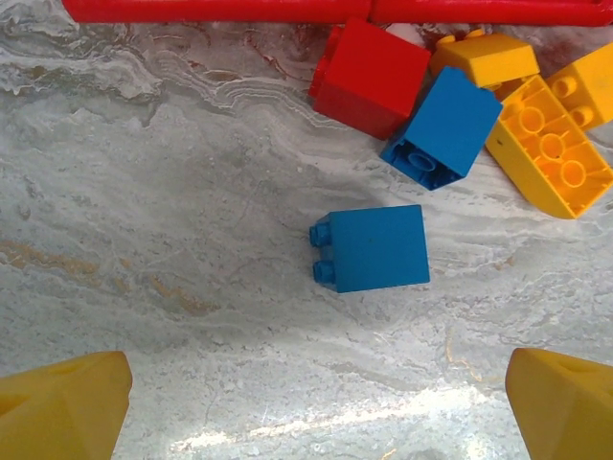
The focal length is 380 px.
the blue lego near <435, 150> horizontal offset from tool tip: Right 4.9 cm
the blue lego near <435, 150> along-axis distance ahead of gripper: 8.6 cm
